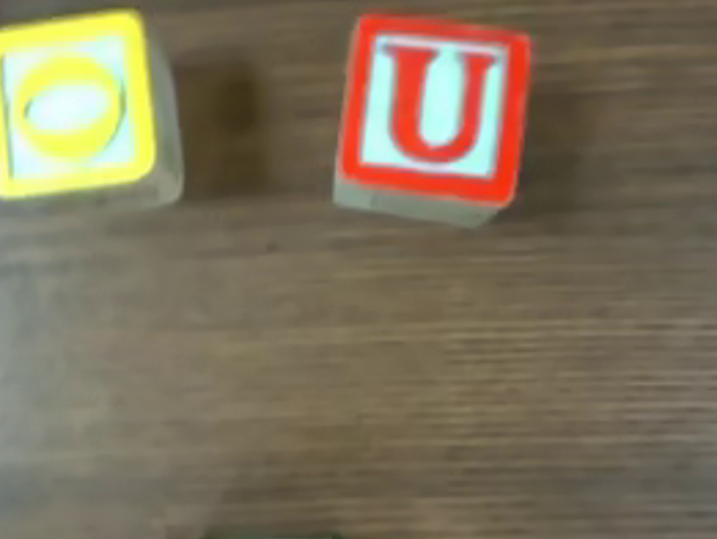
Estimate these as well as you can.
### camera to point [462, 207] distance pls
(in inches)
Maybe 6.3 in.

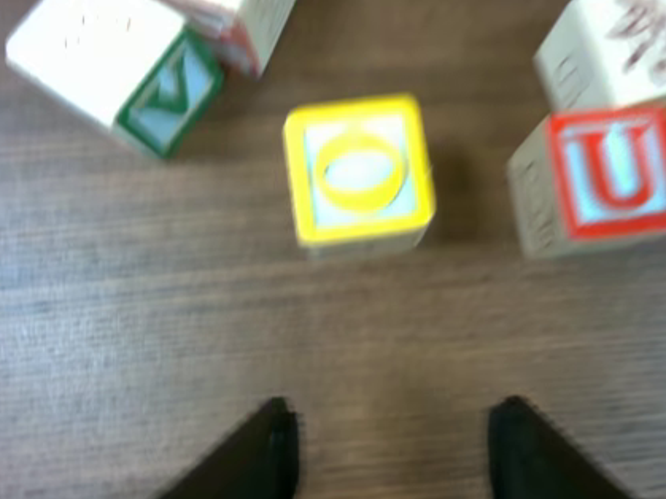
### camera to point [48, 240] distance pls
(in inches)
Maybe 5.8 in.

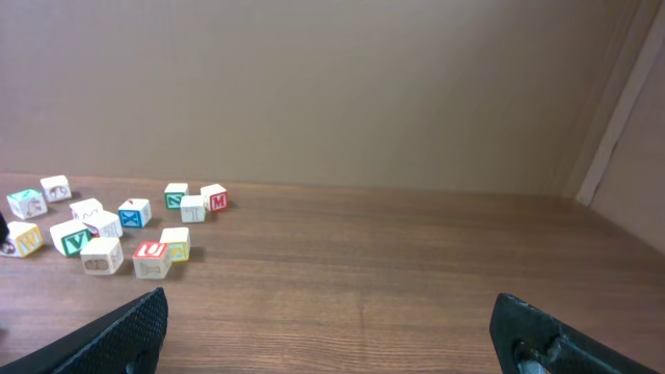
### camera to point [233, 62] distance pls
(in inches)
Maybe 21.7 in.

